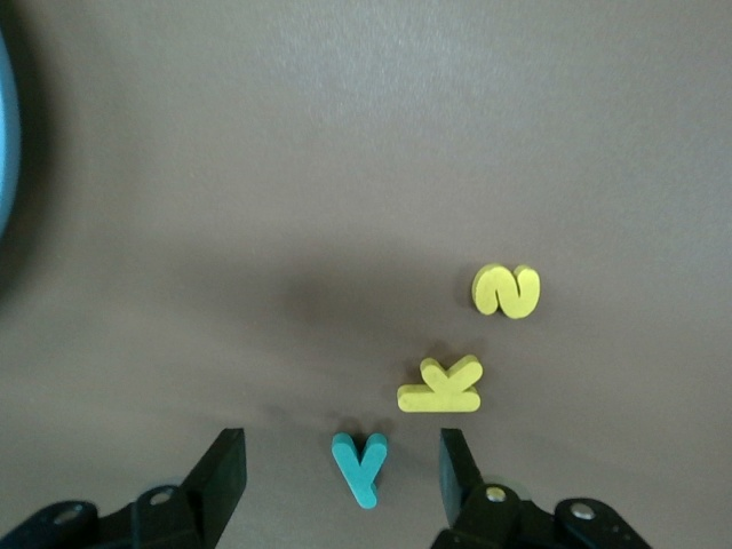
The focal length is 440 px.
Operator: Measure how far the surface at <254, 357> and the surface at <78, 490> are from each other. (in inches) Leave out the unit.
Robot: 4.1
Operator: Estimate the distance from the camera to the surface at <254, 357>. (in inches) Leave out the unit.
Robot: 7.2
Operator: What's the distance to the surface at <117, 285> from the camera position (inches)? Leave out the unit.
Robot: 6.9
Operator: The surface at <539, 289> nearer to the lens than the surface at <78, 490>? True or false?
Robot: true
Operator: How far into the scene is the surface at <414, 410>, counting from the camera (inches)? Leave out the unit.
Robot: 7.1
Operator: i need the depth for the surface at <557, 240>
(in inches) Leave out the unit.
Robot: 6.7
